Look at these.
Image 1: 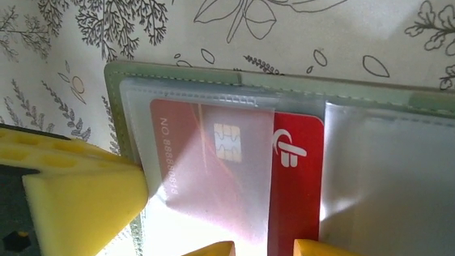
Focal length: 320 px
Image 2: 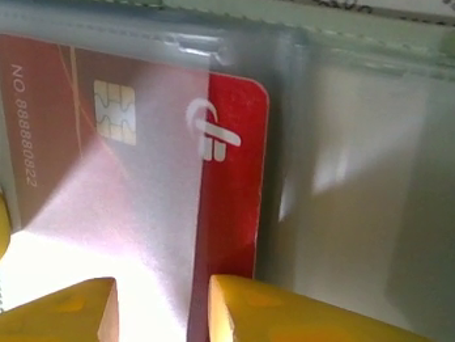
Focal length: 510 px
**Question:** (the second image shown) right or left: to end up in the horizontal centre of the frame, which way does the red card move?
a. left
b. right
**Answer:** b. right

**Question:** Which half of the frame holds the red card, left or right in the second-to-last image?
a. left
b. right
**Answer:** b. right

